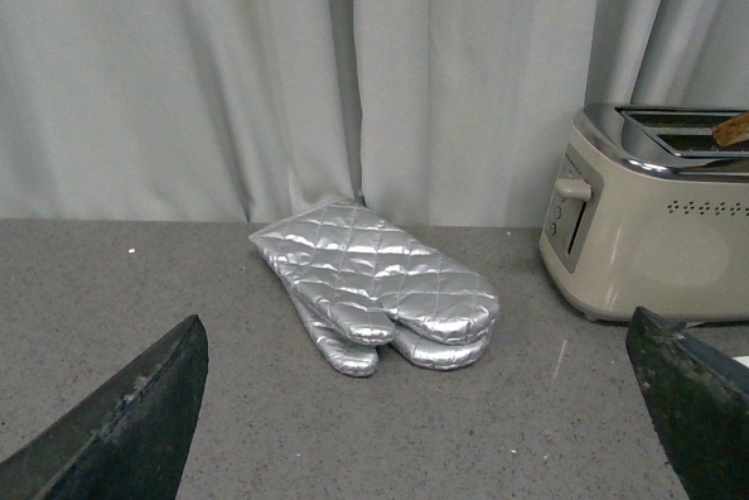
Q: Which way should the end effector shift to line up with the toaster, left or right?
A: right
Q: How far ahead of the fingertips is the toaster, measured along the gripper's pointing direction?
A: 31.1 cm
